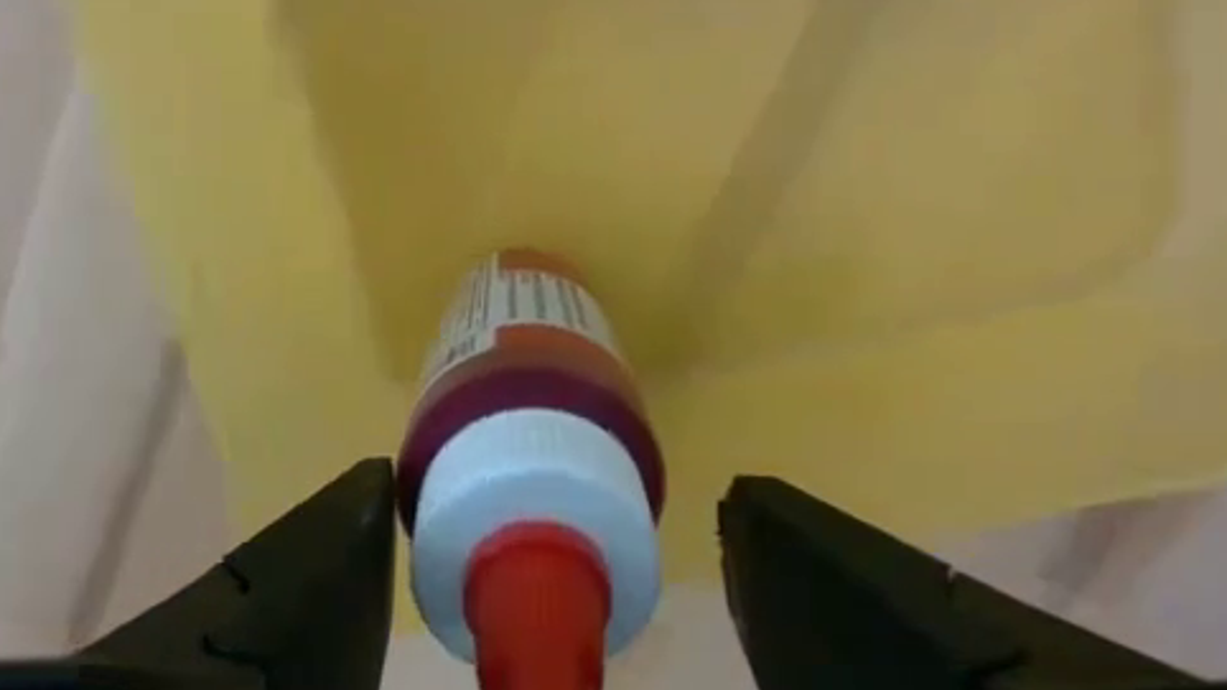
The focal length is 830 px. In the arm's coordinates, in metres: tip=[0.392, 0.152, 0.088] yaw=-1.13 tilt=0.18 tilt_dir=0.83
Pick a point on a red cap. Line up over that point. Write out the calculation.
Red cap: pixel (540, 614)
Spot straight below the gripper: (569, 500)
Offset right in the image ≈ -0.003 m
Offset up in the image ≈ 0.004 m
Image right, in the arm's axes = (cos(yaw), sin(yaw)) = (cos(-1.13), sin(-1.13)) = (0.427, -0.904)
Image up, in the arm's axes = (-sin(yaw), cos(yaw)) = (0.904, 0.427)
Move = offset right · image right + offset up · image up = -0.003 · (0.427, -0.904) + 0.004 · (0.904, 0.427) = (0.002, 0.004) m
Target = tip + move = (0.392, 0.152) + (0.002, 0.004) = (0.394, 0.156) m
Distance to move = √(0.002² + 0.004²) = 0.004 m
Lined up to begin with (within 0.02 m)? 0.004 < 0.02, so yes
